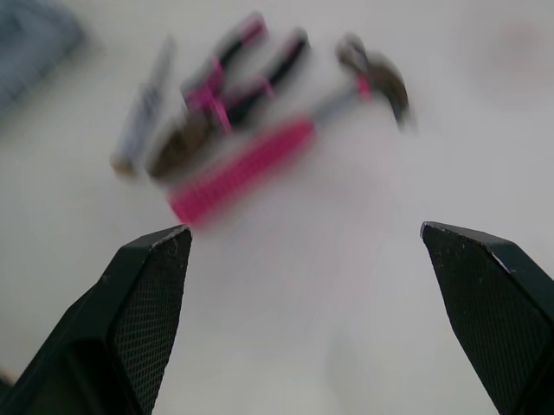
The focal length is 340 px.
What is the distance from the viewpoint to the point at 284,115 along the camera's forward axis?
23.2 centimetres

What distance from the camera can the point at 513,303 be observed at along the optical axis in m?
0.063

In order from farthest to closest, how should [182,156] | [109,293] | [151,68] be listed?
[151,68]
[182,156]
[109,293]

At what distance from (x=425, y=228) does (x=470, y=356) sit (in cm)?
3.6

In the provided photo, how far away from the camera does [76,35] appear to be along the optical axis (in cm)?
25.0

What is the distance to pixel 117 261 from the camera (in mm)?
69

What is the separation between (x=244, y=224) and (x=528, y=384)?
0.153m

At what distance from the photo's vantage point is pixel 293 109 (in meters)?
0.234

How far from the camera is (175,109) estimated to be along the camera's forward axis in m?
0.232

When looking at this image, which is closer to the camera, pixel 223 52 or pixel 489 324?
pixel 489 324

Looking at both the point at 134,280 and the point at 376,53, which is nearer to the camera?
the point at 134,280

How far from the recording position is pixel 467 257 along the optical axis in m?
0.078

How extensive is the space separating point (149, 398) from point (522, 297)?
0.073 meters

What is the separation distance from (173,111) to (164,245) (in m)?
0.173

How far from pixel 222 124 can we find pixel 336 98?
7.9 centimetres

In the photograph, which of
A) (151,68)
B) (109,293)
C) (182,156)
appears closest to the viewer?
(109,293)

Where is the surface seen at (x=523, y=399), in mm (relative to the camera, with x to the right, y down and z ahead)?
(45, 35, 62)

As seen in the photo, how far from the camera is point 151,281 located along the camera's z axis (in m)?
0.071

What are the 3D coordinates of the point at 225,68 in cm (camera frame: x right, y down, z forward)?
(-3.6, -9.9, 24.4)

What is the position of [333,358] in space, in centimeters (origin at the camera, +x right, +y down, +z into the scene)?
(2.7, 7.0, 15.7)

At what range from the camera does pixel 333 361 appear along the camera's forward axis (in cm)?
15.7

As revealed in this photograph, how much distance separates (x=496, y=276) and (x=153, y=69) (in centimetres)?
25.1
